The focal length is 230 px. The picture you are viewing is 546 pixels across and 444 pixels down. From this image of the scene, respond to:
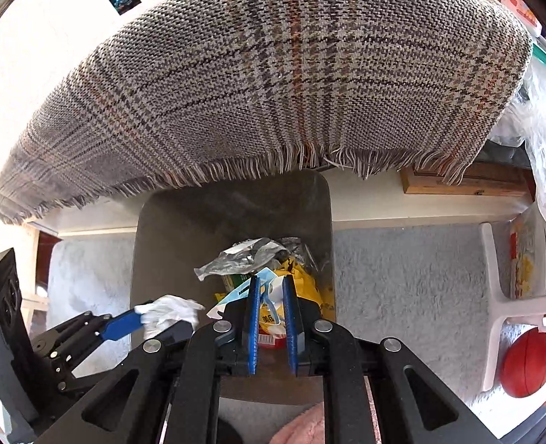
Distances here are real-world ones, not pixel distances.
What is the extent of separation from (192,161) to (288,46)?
121 millimetres

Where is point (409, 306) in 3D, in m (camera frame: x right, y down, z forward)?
(0.237, 0.143, 0.321)

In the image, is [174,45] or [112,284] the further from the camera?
[112,284]

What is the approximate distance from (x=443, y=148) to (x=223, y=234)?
0.881ft

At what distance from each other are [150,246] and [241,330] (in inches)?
6.87

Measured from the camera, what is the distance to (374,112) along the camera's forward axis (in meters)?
0.12

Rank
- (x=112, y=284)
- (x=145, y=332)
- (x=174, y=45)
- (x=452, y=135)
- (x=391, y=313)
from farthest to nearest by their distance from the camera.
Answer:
1. (x=112, y=284)
2. (x=391, y=313)
3. (x=145, y=332)
4. (x=452, y=135)
5. (x=174, y=45)

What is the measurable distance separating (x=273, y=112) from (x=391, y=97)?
71 mm

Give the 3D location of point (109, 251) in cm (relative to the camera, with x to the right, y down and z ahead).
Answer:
(-43.6, 7.5, 49.0)

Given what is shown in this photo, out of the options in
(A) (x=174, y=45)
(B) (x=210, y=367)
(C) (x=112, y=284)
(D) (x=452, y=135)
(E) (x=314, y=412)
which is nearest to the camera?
(B) (x=210, y=367)

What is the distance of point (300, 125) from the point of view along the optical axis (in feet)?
0.45

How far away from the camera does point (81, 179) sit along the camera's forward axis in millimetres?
177

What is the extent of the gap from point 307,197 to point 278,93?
9.8 cm

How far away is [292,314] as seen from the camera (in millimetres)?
85

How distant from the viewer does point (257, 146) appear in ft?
0.52

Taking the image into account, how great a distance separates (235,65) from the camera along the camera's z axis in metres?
0.09

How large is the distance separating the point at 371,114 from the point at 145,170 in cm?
18.7

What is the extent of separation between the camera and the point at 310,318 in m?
0.08

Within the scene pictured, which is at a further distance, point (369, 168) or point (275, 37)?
point (369, 168)

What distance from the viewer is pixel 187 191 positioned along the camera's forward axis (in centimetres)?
23.5

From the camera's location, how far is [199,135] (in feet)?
0.48

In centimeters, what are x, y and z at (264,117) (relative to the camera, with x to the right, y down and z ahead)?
(-0.5, -6.4, 13.0)

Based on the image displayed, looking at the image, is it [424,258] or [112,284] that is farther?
[112,284]
